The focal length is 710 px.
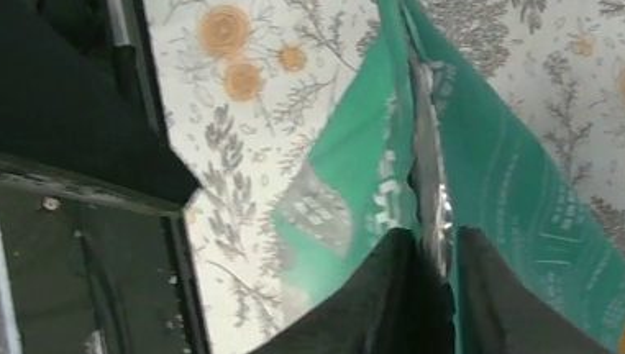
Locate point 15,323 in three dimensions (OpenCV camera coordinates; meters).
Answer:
(-0.206, 0.103, 0.548)

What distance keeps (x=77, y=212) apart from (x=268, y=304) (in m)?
0.15

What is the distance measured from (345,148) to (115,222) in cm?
34.8

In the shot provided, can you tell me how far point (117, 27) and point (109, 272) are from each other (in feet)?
0.59

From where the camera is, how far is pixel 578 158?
456 millimetres

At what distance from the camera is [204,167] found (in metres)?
0.53

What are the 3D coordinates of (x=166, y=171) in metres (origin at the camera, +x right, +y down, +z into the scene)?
(-0.029, -0.001, 0.152)

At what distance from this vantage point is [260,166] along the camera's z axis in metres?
0.52

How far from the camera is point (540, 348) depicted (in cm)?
7.9

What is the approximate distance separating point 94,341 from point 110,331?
0.043 feet

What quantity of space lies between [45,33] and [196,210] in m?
0.38

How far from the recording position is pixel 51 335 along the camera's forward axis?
0.54 meters

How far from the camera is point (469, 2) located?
0.49m

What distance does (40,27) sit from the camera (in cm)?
15.0

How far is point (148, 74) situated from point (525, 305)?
0.49 metres

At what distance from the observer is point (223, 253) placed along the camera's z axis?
51.6 cm

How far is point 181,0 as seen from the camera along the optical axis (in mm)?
544

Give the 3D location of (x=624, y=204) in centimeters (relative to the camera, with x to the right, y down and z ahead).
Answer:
(20.7, 1.9, 44.5)
